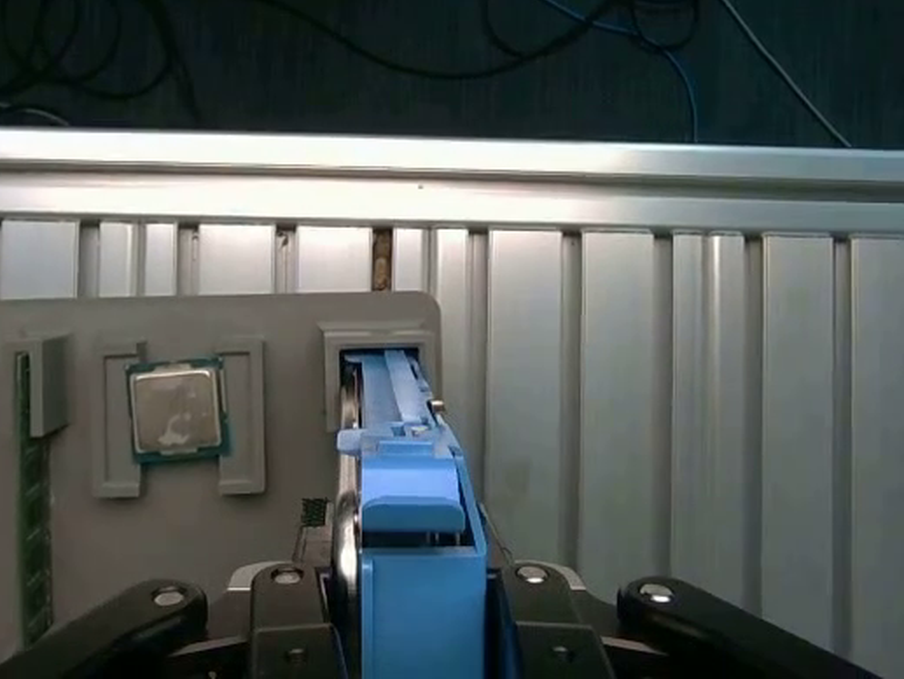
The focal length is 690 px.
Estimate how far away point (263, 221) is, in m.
0.284
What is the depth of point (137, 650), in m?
0.093
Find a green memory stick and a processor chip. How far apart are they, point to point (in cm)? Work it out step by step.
Green memory stick: pixel (27, 504), depth ≈ 25.2 cm
Processor chip: pixel (173, 410), depth ≈ 26.0 cm
Gap across the image ≈ 6.2 cm
Depth gap = 26.0 - 25.2 = 0.8 cm
Distance = sqrt(gap across the image^2 + depth gap^2) = sqrt(6.2^2 + 0.8^2) = 6.3 cm
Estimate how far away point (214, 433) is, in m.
0.261
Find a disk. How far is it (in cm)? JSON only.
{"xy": [415, 541], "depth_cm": 11.5}
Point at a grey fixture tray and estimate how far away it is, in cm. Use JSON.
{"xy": [84, 576], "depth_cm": 26.7}
